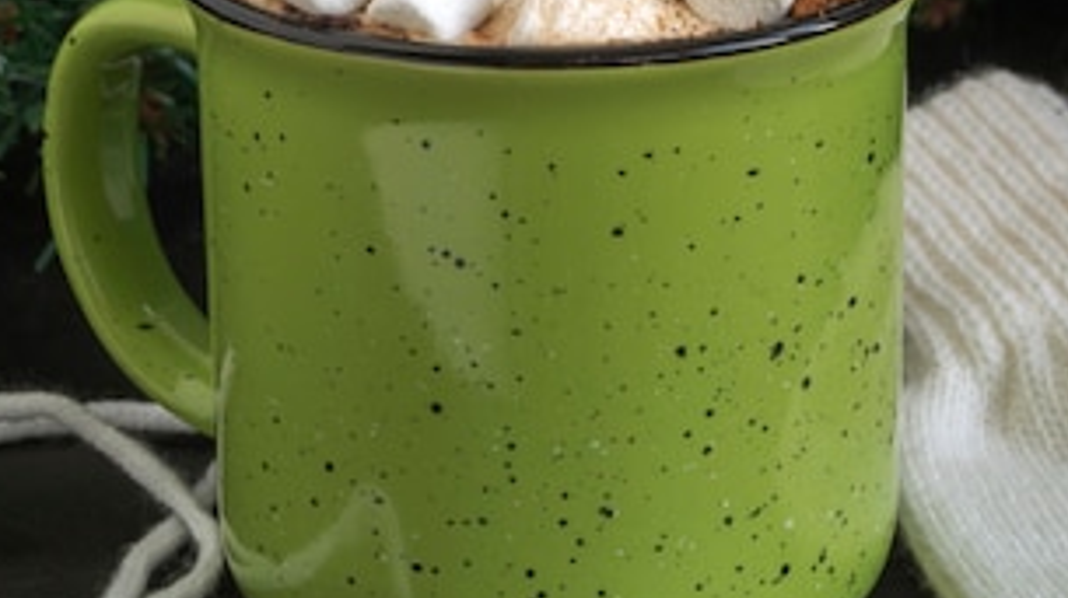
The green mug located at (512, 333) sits 57.6cm from the camera.
